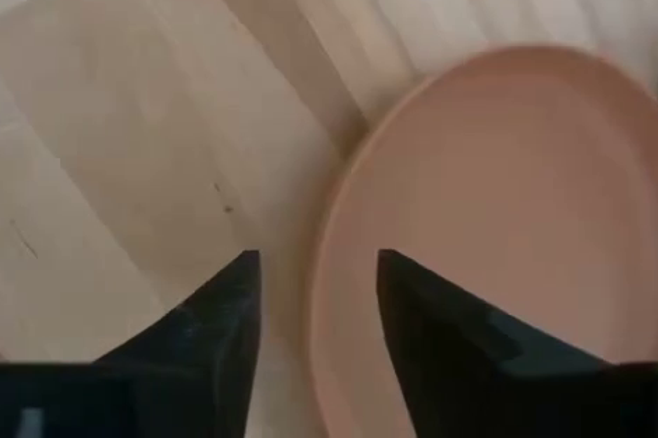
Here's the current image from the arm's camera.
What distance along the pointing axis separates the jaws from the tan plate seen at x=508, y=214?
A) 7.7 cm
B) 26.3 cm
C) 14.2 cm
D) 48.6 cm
A
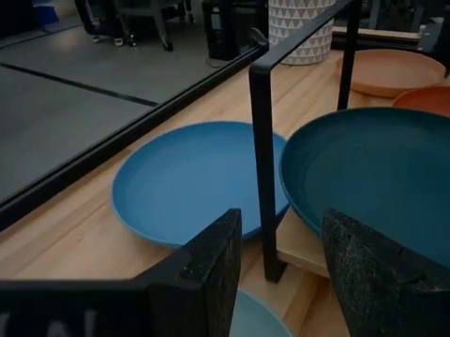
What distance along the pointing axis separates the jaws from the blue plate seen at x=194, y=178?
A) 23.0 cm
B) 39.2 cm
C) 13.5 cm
A
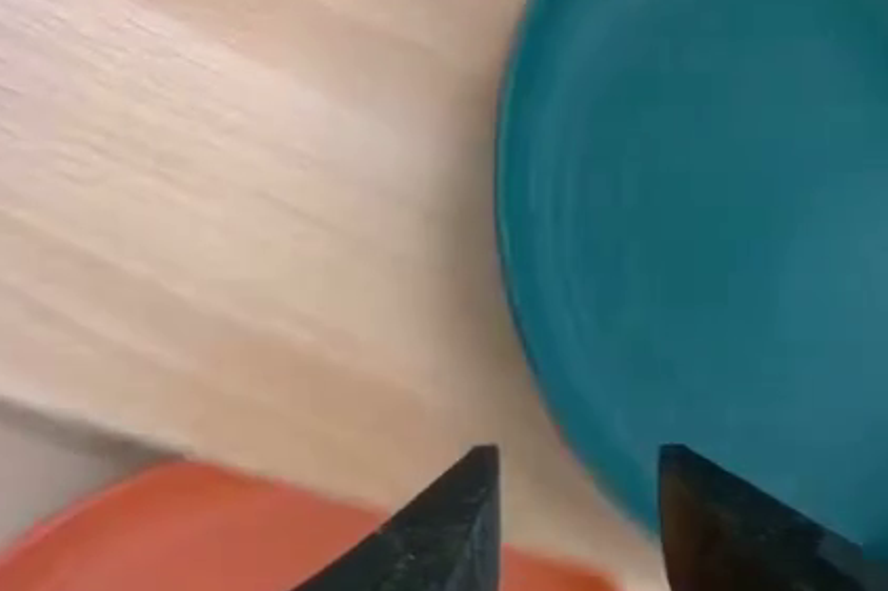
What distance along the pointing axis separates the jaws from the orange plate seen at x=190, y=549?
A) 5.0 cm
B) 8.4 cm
A
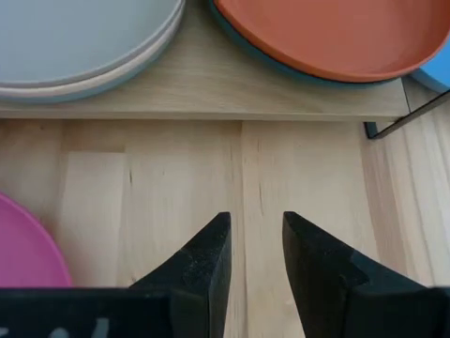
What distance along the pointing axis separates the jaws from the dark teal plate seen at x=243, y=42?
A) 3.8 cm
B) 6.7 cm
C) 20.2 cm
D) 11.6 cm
D
